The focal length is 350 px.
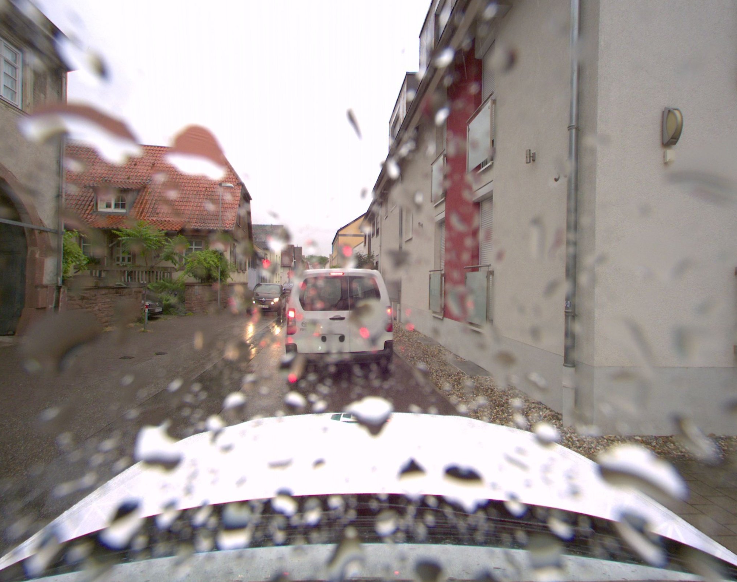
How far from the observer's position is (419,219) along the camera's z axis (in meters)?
11.1

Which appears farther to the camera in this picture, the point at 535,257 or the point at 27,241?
the point at 27,241

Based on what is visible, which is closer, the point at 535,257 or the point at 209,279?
the point at 535,257

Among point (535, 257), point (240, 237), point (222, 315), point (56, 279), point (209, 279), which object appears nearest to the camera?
point (535, 257)

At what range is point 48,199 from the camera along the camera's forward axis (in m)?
8.20

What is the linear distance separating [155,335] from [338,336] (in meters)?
6.85

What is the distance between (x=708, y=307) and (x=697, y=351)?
0.48 metres

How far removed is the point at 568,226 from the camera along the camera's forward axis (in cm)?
393

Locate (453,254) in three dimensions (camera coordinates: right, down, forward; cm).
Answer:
(189, -82, 799)

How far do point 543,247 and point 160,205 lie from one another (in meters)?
20.3

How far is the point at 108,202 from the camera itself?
59.5 ft

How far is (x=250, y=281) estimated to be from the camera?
3147cm

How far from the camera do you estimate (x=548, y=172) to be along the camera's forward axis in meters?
4.50

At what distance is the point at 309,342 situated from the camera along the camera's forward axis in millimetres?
5562

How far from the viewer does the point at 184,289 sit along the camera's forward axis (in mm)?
16477

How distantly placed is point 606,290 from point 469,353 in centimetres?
351

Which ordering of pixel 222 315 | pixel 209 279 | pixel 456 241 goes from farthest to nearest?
pixel 209 279 > pixel 222 315 > pixel 456 241

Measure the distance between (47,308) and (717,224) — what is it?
1232 cm

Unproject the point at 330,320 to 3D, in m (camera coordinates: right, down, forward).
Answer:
(-0.60, 0.46, 5.57)

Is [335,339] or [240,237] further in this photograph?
[240,237]

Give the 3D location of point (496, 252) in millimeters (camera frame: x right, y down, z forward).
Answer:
(2097, -623, 5869)

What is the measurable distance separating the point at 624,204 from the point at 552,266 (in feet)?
3.19

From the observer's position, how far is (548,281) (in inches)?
177
